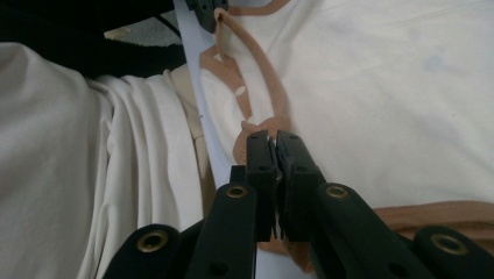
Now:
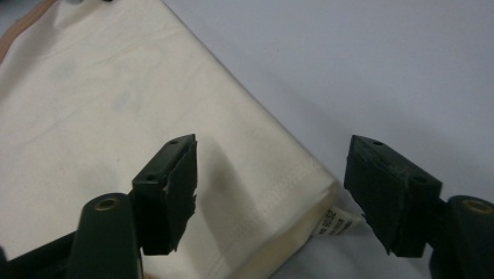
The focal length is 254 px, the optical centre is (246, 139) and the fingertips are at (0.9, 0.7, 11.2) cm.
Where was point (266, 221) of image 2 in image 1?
out of view
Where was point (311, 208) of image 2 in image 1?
out of view
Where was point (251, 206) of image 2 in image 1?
out of view
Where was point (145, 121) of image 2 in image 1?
[473, 86]
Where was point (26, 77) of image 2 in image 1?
[305, 24]
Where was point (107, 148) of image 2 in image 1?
[435, 102]
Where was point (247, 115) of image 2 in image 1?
out of view
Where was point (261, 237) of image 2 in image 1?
out of view
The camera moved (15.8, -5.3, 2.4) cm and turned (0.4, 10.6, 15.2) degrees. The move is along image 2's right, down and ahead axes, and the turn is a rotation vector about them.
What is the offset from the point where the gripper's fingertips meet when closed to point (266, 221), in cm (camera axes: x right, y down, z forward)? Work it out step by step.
Same point in image 1: out of view, so can't triangulate
Estimated depth ~ 10.4 cm
Right of the camera = (x - centre x) * depth / focal length = (266 - 246) * 10.4 / 254 = 0.8 cm
Down from the camera = (y - centre y) * depth / focal length = (221 - 139) * 10.4 / 254 = 3.4 cm
Offset = (right, down, depth) - fingertips = (0.8, 3.4, 10.4) - (0.9, 0.7, 11.2) = (-0.1, 2.7, -0.8) cm
Would the fingertips close on that exact spot? no
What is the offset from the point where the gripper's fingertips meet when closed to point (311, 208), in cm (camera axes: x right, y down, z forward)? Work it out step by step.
Same point in image 1: out of view, so can't triangulate
Estimated depth ~ 10.1 cm
Right of the camera = (x - centre x) * depth / focal length = (311 - 246) * 10.1 / 254 = 2.6 cm
Down from the camera = (y - centre y) * depth / focal length = (208 - 139) * 10.1 / 254 = 2.7 cm
Offset = (right, down, depth) - fingertips = (2.6, 2.7, 10.1) - (0.9, 0.7, 11.2) = (1.7, 2.0, -1.1) cm
Would the fingertips close on that exact spot? maybe
